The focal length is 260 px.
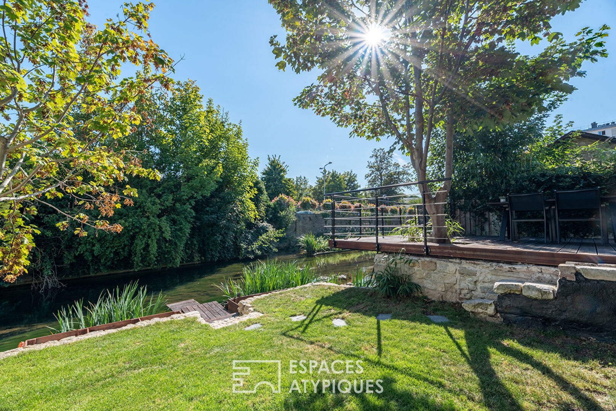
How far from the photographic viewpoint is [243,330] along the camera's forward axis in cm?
372

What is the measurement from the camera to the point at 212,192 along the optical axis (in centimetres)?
1444

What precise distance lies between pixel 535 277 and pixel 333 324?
2749 millimetres

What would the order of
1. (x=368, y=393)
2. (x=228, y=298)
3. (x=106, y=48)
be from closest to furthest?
1. (x=368, y=393)
2. (x=106, y=48)
3. (x=228, y=298)

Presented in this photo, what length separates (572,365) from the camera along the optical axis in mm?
2277

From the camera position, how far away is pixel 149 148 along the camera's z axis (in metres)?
11.7

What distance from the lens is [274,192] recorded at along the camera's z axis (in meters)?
25.8

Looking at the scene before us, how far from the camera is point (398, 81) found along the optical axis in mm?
5551

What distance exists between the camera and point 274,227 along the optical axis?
18.4 metres

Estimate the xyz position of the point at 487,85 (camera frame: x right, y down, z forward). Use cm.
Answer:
(323, -216, 467)

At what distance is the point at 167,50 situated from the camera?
3057 mm

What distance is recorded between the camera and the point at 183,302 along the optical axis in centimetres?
644

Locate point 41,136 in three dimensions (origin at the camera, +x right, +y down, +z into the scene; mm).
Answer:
(-2453, -637, 2389)

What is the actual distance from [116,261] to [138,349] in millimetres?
10134

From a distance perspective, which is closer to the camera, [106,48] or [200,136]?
[106,48]

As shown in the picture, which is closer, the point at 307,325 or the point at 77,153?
the point at 77,153

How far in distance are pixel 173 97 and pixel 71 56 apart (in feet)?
38.7

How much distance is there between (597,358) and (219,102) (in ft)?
55.4

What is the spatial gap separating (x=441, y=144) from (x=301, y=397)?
997cm

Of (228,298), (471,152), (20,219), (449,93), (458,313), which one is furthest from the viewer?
(471,152)

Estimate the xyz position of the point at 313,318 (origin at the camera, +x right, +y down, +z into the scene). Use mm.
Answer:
(82, 1732, 3963)

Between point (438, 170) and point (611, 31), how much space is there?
6209 mm

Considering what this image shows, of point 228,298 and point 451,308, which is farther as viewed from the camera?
point 228,298
